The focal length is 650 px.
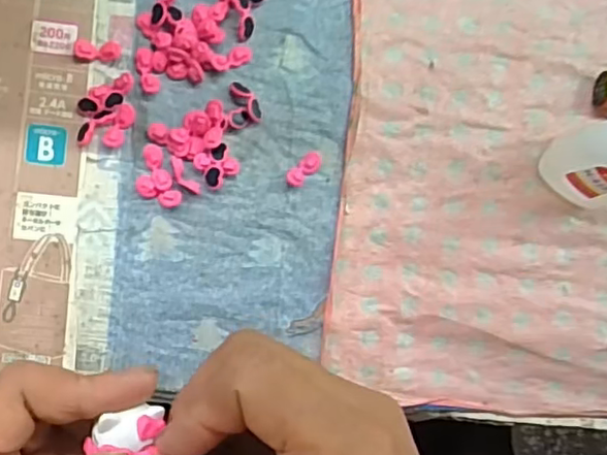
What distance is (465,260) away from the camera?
0.38 meters

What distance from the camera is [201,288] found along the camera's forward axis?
33.1cm

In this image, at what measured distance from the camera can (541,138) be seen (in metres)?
0.40

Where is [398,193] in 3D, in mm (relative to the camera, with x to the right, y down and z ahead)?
(47, -16, 370)

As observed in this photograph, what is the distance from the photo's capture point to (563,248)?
392 millimetres

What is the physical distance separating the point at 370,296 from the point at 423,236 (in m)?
0.04

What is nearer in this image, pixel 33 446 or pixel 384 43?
pixel 33 446

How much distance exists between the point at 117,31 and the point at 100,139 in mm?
58

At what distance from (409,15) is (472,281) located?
146mm

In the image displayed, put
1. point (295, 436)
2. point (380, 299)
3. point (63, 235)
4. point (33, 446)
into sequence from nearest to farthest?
1. point (295, 436)
2. point (33, 446)
3. point (63, 235)
4. point (380, 299)

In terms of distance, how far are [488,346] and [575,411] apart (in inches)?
2.52

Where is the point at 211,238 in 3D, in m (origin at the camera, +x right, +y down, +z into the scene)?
(-0.050, 0.007, 0.336)

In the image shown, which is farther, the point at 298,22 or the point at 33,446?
the point at 298,22

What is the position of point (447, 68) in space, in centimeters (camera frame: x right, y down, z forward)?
(7.2, -8.2, 38.1)

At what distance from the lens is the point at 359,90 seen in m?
0.36

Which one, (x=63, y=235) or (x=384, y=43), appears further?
(x=384, y=43)

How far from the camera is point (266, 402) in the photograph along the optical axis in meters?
0.20

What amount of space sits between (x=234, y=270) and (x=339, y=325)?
0.06 meters

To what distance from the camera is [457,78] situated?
15.04 inches

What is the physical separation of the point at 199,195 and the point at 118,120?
0.186 ft

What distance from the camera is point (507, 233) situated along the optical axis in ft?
1.27

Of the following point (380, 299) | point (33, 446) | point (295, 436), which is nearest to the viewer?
point (295, 436)

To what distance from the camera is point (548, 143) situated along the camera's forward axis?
0.40 m
